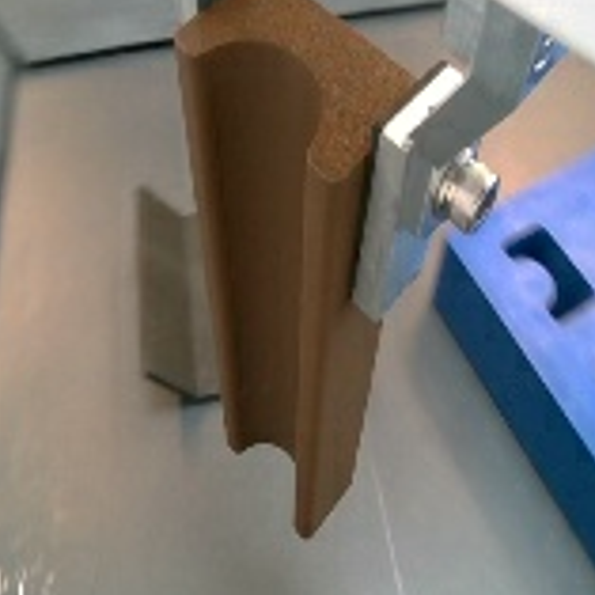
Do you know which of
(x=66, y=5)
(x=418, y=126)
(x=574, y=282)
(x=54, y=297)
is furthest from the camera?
(x=66, y=5)

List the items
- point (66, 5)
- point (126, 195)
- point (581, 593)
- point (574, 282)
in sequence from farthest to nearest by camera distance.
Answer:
point (66, 5) > point (126, 195) > point (574, 282) > point (581, 593)

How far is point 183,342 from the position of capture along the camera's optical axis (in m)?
0.382

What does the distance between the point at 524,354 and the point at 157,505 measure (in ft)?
0.722

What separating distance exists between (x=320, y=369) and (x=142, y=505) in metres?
0.229

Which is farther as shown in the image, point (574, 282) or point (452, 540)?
point (574, 282)

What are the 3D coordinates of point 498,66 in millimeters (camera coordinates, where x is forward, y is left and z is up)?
(95, -31, 27)

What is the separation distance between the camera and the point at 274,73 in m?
0.130

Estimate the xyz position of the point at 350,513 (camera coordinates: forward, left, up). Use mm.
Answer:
(344, -30, -94)

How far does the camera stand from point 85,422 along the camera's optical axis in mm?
370

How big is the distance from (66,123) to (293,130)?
1.378 feet

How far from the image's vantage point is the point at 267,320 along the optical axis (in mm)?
195

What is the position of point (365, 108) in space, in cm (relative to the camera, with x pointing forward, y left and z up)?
(11.8, -1.3, 2.8)

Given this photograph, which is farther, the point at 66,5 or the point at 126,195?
the point at 66,5

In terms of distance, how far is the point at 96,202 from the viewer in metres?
0.458

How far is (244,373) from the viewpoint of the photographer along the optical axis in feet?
0.708

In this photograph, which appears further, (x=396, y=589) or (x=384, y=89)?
(x=396, y=589)

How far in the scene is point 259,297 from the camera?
188 millimetres

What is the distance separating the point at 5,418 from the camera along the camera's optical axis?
1.215 feet

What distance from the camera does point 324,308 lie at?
5.36 inches

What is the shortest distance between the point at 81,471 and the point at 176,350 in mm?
80

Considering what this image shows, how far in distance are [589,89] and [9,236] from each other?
484mm

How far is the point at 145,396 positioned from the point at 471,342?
0.210m
